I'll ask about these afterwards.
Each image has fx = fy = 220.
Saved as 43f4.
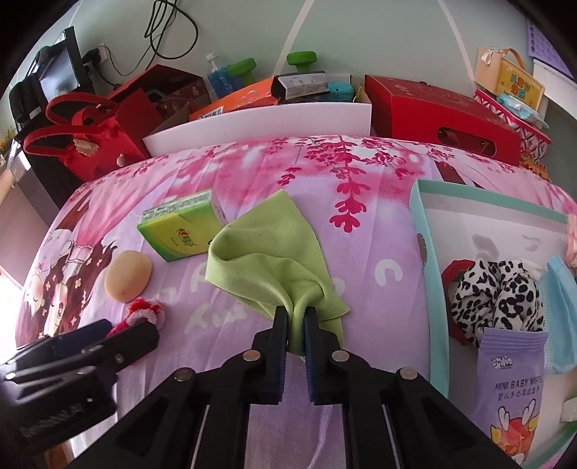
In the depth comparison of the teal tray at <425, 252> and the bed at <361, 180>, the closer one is the teal tray.
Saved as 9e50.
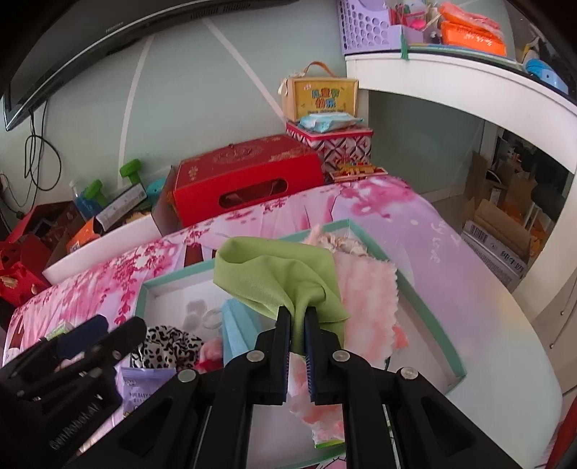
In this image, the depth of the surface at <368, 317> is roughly 12.9 cm.
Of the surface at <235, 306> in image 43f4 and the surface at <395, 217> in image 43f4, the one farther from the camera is the surface at <395, 217> in image 43f4.
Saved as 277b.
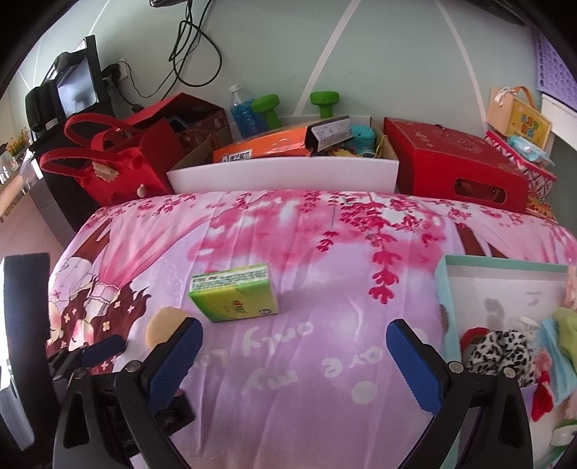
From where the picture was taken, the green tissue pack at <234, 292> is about 15.6 cm away.
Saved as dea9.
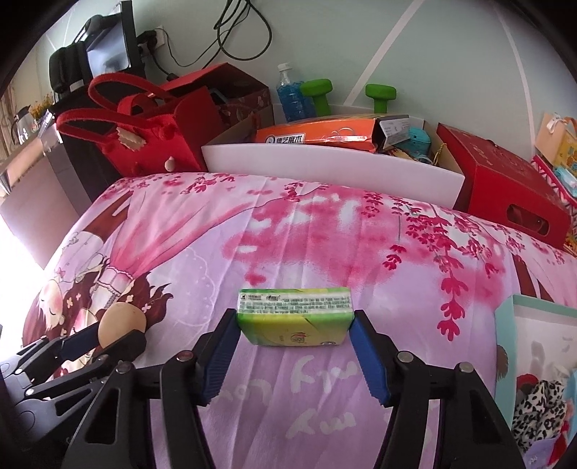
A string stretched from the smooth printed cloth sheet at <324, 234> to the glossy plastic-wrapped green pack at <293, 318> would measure 11.8 cm.
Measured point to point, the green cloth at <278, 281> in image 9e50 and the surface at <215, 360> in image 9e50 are 10.0 cm apart.
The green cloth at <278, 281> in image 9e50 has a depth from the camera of 12.7 cm.
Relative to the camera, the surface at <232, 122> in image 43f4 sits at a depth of 29.0 cm.
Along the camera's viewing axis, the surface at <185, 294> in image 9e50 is 26.0 cm out.
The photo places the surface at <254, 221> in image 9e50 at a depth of 35.1 cm.
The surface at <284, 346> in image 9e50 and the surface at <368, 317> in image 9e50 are 6.8 cm apart.
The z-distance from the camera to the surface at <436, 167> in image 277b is 31.0 cm.
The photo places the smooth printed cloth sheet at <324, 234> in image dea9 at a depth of 21.3 cm.
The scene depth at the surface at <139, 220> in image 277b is 31.6 cm.
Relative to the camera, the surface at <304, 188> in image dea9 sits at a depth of 27.0 cm.
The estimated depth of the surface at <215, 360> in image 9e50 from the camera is 16.5 cm.
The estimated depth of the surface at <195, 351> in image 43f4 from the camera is 12.3 cm.
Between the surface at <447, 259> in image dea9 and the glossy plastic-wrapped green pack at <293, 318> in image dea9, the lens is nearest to the glossy plastic-wrapped green pack at <293, 318> in image dea9.
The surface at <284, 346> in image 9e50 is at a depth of 8.4 cm.
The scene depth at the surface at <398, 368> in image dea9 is 6.7 cm.
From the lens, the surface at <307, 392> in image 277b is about 13.8 cm away.
